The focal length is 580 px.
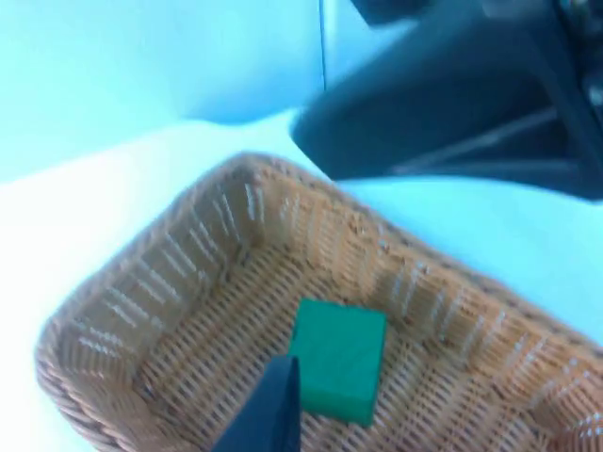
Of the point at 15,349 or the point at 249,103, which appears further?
the point at 249,103

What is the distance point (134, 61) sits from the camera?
0.426 meters

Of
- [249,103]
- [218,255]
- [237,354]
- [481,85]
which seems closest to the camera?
[481,85]

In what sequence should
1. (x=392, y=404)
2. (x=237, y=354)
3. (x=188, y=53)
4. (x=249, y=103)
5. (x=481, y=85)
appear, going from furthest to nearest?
(x=249, y=103), (x=188, y=53), (x=237, y=354), (x=481, y=85), (x=392, y=404)

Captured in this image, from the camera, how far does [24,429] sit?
1.179ft

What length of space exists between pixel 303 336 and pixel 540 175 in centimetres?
20.4

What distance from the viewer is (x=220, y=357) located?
1.193ft

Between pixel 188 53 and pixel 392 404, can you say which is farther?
pixel 188 53

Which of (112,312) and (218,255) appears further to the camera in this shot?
(218,255)

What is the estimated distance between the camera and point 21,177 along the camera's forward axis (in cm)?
46.3

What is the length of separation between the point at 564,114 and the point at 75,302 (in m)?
0.292

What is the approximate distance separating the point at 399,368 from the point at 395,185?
34.4 cm

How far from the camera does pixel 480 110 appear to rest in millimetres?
126

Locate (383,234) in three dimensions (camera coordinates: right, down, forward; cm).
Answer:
(4.6, -0.2, 34.0)

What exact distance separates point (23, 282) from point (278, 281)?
7.28 inches

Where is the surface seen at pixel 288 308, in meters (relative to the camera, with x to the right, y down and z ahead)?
(-0.011, 0.047, 0.379)

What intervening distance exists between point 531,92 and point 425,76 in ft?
0.074

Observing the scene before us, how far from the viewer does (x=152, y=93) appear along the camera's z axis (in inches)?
17.88

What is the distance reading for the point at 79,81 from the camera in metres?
0.420

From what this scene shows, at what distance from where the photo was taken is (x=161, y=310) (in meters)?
0.372

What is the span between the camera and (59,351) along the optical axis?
0.319m

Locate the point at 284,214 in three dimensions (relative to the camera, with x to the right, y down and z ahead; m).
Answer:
(-0.015, -0.016, 0.386)

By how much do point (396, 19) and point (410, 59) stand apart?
0.090m
